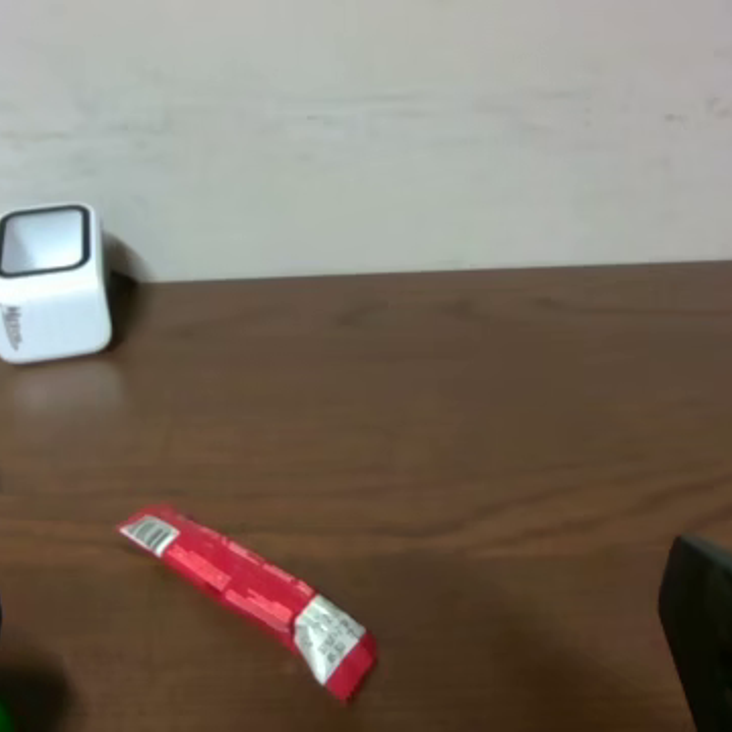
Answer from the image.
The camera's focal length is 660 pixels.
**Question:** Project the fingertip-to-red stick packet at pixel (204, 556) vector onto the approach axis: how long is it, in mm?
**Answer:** Close to 166 mm.

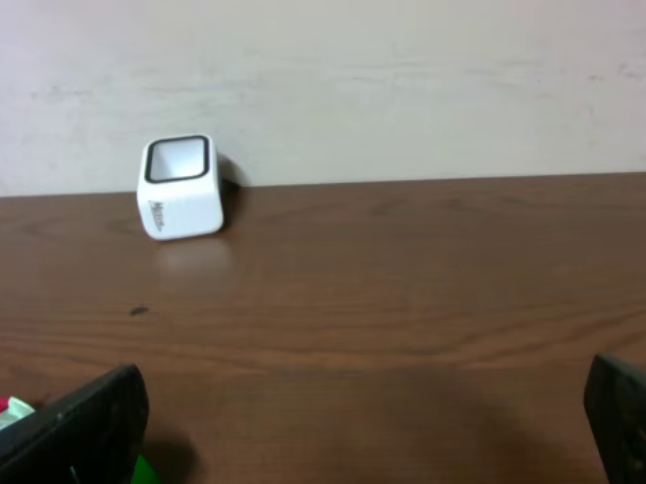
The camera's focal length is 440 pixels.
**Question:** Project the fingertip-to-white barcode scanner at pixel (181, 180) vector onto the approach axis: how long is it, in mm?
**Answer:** Close to 390 mm.

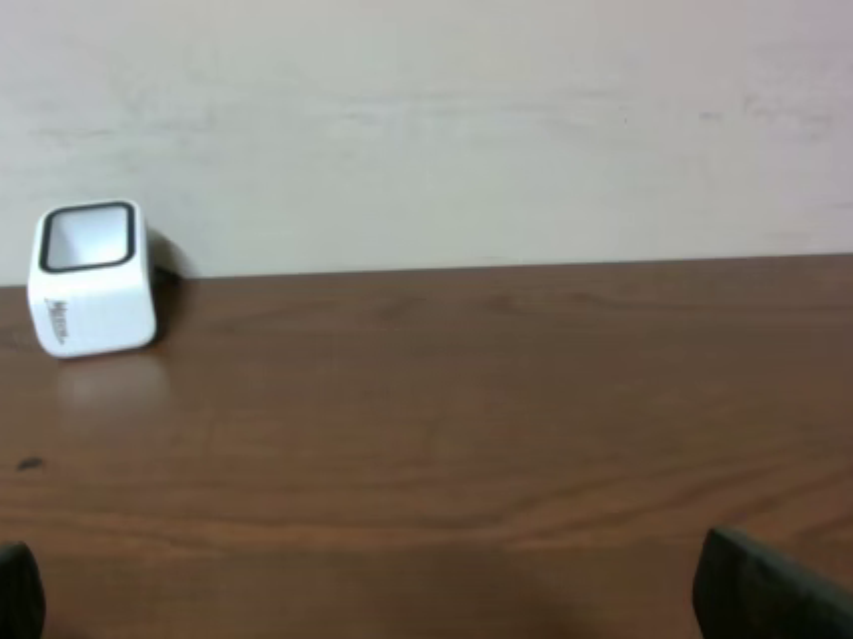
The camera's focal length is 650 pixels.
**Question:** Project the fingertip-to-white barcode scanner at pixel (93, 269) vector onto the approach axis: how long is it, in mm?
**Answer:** Close to 391 mm.

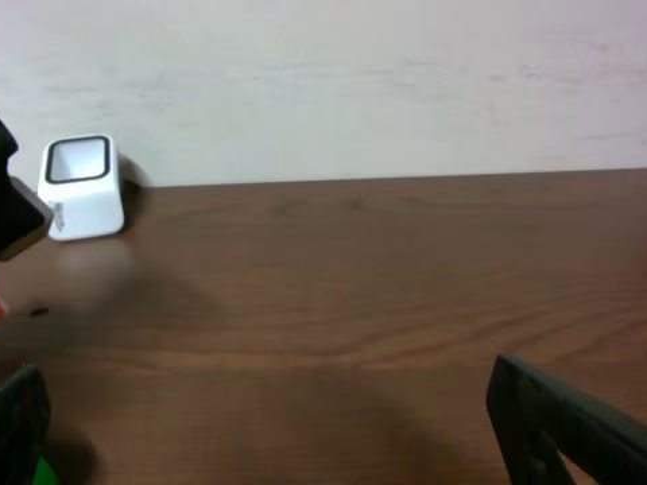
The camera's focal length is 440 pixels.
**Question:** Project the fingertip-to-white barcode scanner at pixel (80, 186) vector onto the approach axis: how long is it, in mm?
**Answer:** Close to 380 mm.

